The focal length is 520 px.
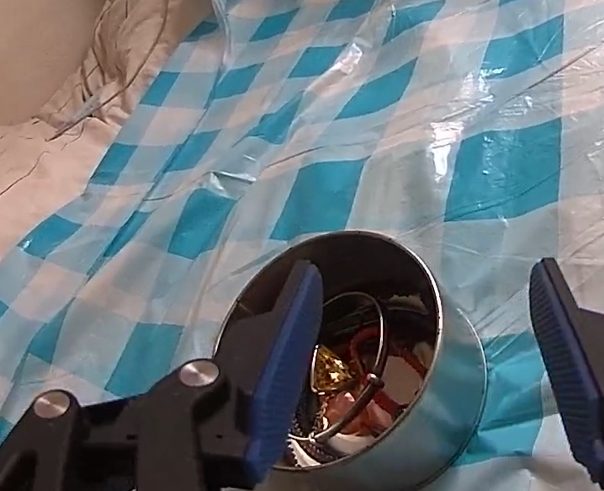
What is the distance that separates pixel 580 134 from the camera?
20.8 cm

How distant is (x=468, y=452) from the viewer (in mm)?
169

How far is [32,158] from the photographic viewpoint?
21.52 inches

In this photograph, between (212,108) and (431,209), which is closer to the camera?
(431,209)

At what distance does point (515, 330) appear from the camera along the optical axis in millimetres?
184

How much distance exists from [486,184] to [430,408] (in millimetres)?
121

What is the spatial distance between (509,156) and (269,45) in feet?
1.35

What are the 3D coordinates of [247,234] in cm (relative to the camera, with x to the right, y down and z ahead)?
(-3.4, -0.6, 32.0)

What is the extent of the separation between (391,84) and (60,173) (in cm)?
37.5

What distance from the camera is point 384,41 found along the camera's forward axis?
41.5cm

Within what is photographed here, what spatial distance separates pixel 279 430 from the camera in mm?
89

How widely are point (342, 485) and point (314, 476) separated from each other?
0.01 m

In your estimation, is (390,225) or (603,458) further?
(390,225)

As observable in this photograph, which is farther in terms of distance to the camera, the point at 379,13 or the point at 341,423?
the point at 379,13

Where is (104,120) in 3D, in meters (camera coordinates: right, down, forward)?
(-0.260, -0.147, 0.621)

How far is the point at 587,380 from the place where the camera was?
75 mm

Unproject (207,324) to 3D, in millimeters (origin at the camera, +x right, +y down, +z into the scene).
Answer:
(-54, 45, 286)

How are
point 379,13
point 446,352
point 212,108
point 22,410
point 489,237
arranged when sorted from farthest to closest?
point 212,108, point 379,13, point 22,410, point 489,237, point 446,352

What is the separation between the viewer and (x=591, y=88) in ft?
0.71

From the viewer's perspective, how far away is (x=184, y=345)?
0.974 feet

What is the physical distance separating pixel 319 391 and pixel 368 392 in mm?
30

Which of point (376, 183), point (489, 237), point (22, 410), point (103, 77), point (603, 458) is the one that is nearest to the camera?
point (603, 458)

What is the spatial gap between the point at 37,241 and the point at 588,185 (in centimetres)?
44.6
